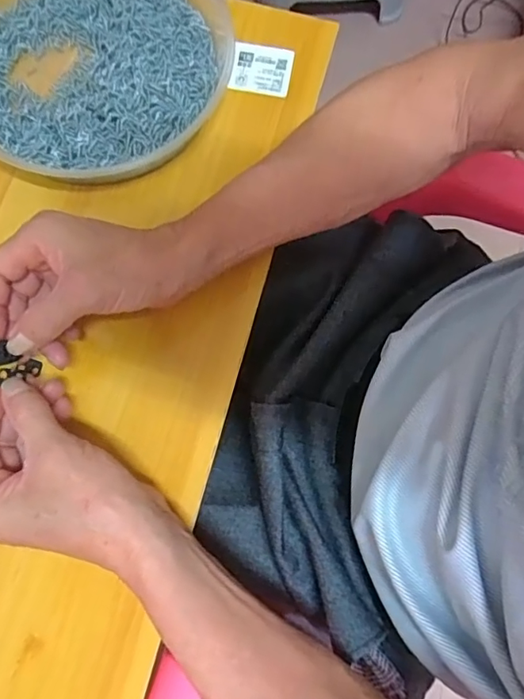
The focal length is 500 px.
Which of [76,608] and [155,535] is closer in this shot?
[155,535]

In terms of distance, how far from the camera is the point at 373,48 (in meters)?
1.062

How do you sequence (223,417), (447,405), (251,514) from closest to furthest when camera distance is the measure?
(447,405), (223,417), (251,514)

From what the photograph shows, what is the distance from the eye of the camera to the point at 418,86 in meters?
0.332

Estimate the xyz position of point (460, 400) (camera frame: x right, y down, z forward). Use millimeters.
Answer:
(115, 29, 301)

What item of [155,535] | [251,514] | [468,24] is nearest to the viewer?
[155,535]

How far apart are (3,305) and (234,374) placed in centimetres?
16.1

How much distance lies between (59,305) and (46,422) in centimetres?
6.7

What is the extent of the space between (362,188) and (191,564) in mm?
269

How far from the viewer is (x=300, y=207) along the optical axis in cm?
34.3

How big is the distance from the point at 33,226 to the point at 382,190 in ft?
0.781

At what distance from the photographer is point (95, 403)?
35.4 cm

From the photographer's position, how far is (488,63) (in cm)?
32.0

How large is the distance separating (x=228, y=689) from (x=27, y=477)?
153 millimetres

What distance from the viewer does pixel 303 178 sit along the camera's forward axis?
334 mm

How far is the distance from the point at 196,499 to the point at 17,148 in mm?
295

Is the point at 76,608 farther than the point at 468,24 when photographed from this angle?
No

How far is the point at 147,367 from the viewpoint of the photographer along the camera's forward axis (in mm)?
365

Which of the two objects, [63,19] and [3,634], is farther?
[63,19]

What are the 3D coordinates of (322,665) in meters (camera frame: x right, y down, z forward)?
(0.034, 0.178, 0.289)

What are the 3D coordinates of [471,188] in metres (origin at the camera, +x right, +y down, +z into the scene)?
(0.173, -0.134, 0.423)

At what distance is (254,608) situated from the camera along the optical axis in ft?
0.951

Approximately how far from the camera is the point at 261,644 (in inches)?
10.85
